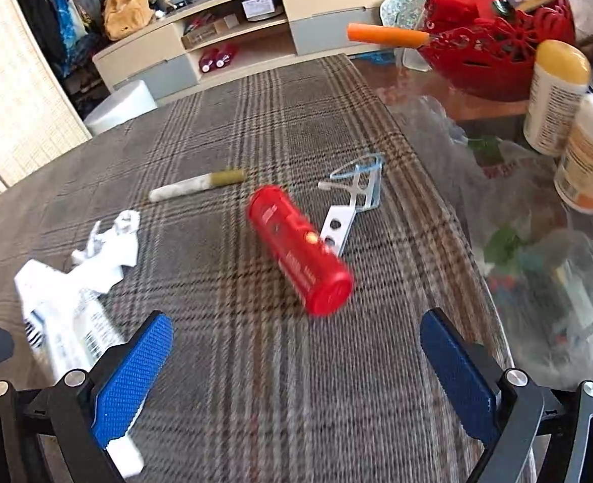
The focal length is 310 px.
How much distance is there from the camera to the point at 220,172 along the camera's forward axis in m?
0.267

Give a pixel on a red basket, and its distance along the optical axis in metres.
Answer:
(497,43), 0.187 metres

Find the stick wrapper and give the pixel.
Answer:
[194,184]

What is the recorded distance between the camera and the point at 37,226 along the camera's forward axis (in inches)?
13.34

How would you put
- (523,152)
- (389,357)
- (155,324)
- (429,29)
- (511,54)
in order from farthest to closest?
(523,152) > (429,29) > (511,54) > (389,357) > (155,324)

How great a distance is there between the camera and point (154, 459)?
0.139 metres

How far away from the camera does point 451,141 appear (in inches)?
14.73

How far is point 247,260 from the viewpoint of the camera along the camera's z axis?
0.215m

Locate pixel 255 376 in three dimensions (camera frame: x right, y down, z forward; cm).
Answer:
(-2.3, 7.7, 16.4)

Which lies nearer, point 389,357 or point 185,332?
point 389,357

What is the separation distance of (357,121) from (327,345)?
0.218 metres

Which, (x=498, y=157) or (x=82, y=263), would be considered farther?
(x=498, y=157)

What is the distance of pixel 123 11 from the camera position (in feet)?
3.317

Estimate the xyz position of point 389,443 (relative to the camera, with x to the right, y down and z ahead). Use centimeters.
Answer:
(4.6, 10.0, 12.5)

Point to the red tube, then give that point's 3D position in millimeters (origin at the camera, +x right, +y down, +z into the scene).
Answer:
(300,250), at (2, 5, 171)

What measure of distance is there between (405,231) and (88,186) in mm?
396

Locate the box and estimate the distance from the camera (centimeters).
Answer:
(63, 320), 17.2 centimeters

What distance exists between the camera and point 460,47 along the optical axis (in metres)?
0.214

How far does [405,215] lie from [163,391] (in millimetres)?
200

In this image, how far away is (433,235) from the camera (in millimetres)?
189

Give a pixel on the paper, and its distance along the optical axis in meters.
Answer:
(109,245), 0.226 meters

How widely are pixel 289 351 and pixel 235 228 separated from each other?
109 millimetres
